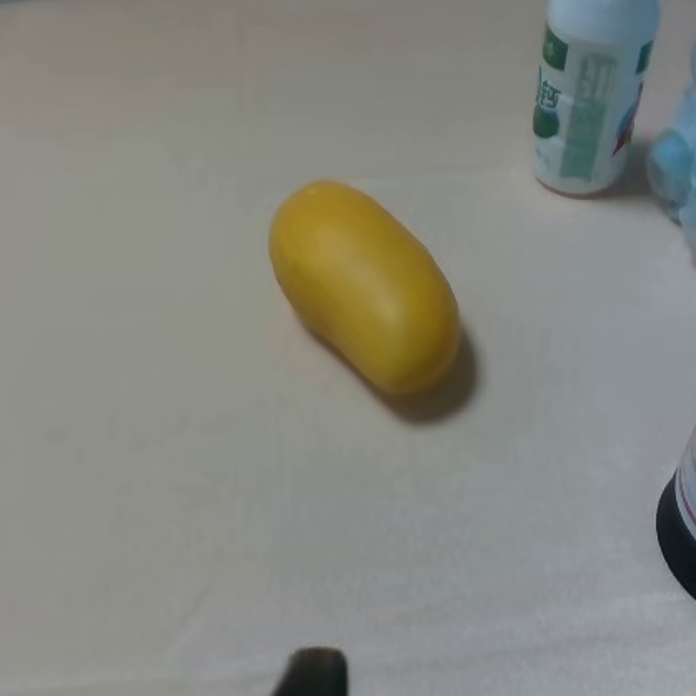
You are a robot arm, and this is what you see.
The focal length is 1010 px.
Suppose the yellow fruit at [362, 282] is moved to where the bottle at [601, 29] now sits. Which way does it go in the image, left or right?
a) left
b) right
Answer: b) right
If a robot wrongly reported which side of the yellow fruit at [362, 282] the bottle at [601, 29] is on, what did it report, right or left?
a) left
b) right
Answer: a) left
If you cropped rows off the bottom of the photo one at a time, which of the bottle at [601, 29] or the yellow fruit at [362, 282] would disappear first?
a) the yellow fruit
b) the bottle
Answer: a) the yellow fruit
